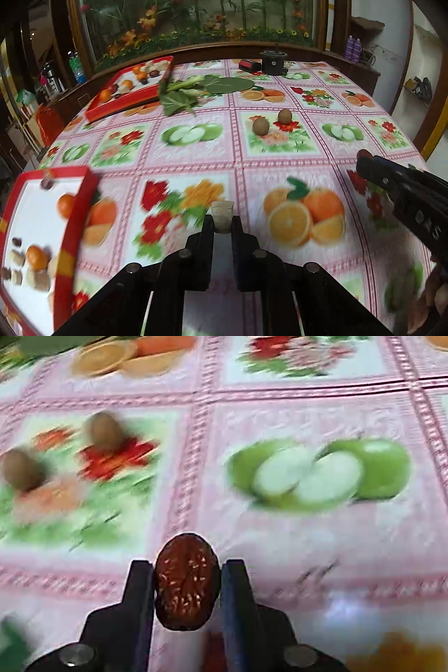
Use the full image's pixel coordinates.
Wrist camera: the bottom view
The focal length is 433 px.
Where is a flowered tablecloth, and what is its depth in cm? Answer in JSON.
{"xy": [329, 579], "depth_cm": 15.3}
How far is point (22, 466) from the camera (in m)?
0.207
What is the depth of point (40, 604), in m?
0.168
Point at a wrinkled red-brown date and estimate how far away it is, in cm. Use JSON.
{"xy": [185, 579], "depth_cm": 11.0}
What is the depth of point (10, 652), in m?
0.153
